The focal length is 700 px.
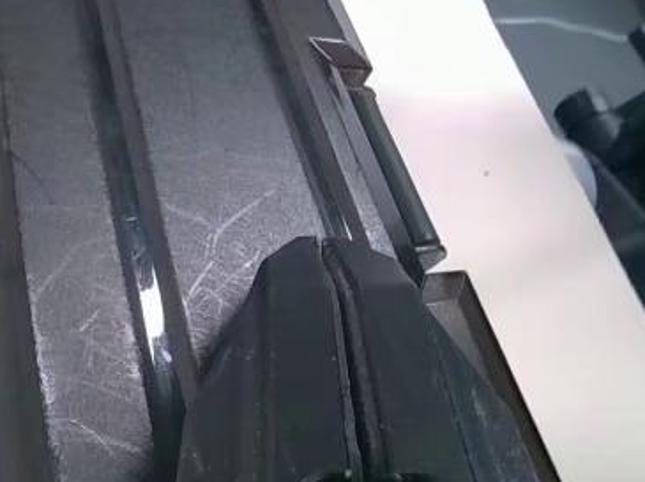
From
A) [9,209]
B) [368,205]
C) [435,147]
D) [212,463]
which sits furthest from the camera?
[435,147]

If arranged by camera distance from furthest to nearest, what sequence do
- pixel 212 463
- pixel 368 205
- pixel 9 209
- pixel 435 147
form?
pixel 435 147
pixel 368 205
pixel 9 209
pixel 212 463

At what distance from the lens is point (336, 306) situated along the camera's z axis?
0.077m

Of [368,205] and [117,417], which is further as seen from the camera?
[368,205]

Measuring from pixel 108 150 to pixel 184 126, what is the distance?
0.046ft

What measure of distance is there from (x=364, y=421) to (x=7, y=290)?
4.8 cm

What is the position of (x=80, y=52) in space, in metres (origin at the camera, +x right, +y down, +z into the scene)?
(-0.038, -0.030, 0.105)

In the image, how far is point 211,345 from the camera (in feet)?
0.291

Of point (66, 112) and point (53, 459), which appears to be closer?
point (53, 459)

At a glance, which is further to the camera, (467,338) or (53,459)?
(467,338)

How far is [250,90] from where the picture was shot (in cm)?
11.9

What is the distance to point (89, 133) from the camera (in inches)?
3.85

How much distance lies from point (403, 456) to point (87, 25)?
0.086 meters

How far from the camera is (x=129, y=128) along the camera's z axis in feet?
0.334

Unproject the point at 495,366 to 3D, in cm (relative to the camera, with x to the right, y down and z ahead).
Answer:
(2.8, 2.1, 11.8)

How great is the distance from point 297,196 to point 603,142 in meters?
0.495

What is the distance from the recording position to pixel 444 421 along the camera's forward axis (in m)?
0.063

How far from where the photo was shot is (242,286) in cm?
9.6

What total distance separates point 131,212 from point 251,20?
2.12 inches

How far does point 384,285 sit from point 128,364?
3.2 cm

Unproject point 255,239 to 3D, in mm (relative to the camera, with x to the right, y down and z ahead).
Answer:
(-10, 0, 102)

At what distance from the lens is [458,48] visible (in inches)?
8.28

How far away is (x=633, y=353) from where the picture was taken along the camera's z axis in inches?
6.91
